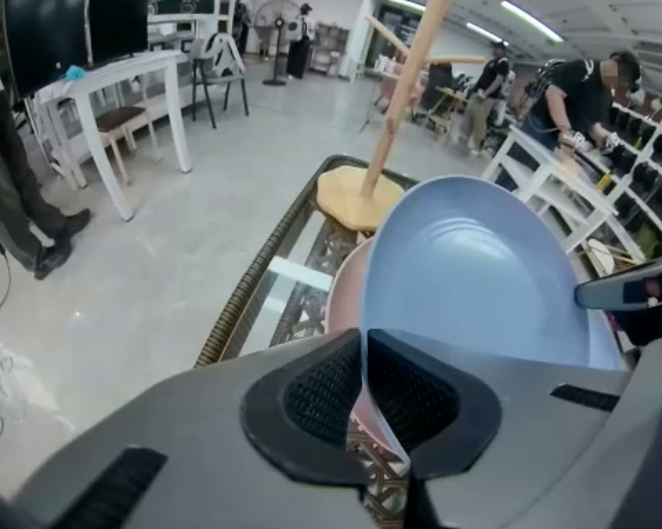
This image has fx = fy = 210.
the spot at (278, 101) depth from viewpoint (millimeters): 2258
the spot at (260, 49)-the spot at (427, 78) closer to camera: spot at (427, 78)
the spot at (525, 318) depth (millimeters): 147
